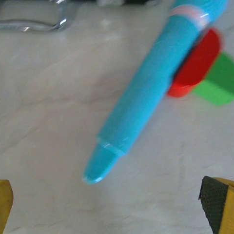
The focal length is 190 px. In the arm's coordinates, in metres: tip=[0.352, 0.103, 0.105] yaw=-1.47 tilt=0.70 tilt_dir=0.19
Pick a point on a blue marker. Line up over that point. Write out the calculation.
Blue marker: pixel (155, 83)
Spot straight below the gripper: (113, 177)
Error right in the picture ≈ 0.038 m
Error up in the picture ≈ 0.078 m
Picture right, in the arm's axes = (cos(yaw), sin(yaw)) = (cos(-1.47), sin(-1.47)) = (0.101, -0.995)
Picture up, in the arm's axes = (-sin(yaw), cos(yaw)) = (0.995, 0.101)
Move = error right · picture right + error up · picture up = 0.038 · (0.101, -0.995) + 0.078 · (0.995, 0.101) = (0.081, -0.030) m
New position = tip + move = (0.352, 0.103) + (0.081, -0.030) = (0.433, 0.073) m
Length of the move = √(0.081² + (-0.030)²) = 0.086 m
Lined up before the move (within 0.02 m)? 0.086 ≥ 0.02, so no
